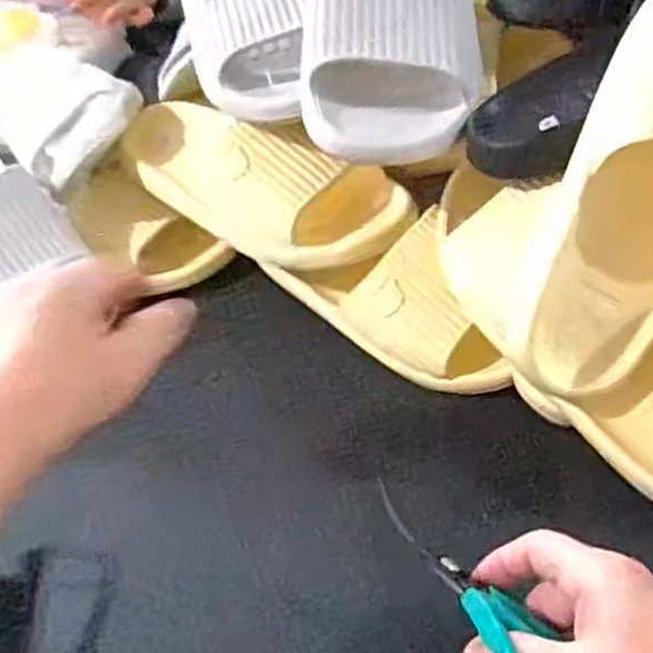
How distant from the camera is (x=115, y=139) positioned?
66.6cm

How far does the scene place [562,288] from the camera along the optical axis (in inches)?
15.36

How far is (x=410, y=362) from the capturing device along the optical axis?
50.8cm

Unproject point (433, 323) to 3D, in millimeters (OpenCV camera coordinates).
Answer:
(72, -1, 499)

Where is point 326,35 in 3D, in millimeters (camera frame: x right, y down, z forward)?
(6, -171, 493)

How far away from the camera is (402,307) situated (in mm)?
510

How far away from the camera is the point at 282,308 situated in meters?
0.611

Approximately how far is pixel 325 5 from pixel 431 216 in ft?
0.451

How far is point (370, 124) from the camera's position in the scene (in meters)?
0.485

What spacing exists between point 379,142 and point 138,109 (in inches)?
10.46

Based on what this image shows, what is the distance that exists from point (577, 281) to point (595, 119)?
0.259 feet

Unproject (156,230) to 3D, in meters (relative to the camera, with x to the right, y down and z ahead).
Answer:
(-0.126, -0.072, 0.658)

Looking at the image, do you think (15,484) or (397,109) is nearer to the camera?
(15,484)

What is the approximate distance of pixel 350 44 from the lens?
1.606 feet

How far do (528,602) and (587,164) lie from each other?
0.211 m

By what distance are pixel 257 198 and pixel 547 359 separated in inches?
11.54

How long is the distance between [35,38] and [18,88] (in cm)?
36.6

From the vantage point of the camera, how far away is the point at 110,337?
360mm

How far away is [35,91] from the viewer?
69.7 centimetres
